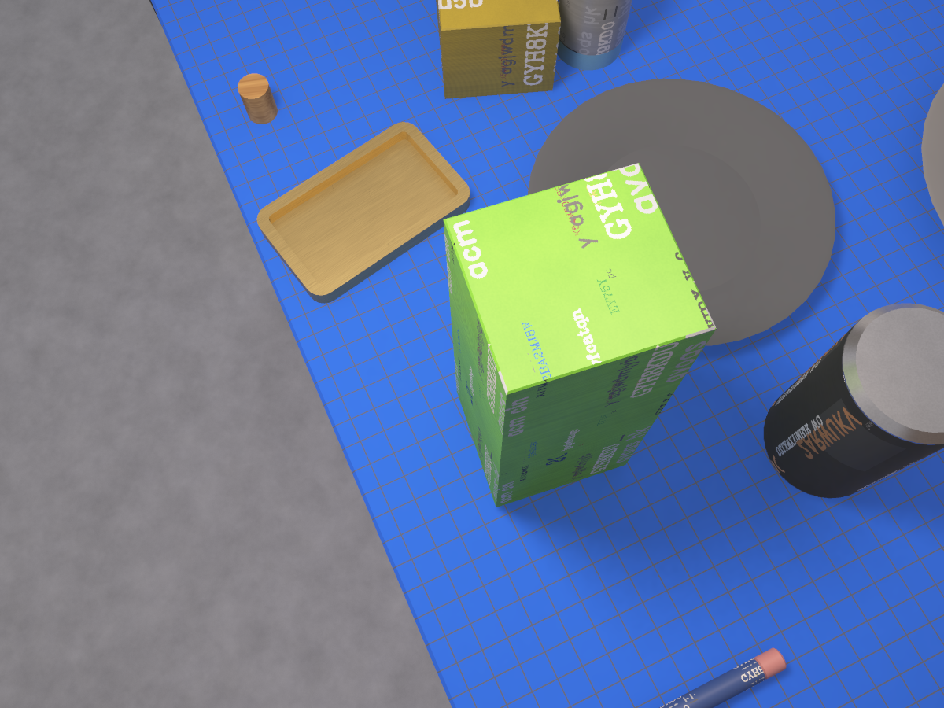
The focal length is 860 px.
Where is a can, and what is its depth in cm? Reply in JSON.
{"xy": [863, 405], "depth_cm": 37.1}
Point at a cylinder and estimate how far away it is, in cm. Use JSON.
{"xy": [257, 98], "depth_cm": 54.4}
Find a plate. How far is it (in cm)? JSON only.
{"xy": [711, 190], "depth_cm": 54.2}
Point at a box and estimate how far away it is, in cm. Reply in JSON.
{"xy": [568, 328], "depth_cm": 29.7}
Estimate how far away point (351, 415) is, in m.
0.495
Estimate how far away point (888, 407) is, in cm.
36.7
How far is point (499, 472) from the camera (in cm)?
39.6
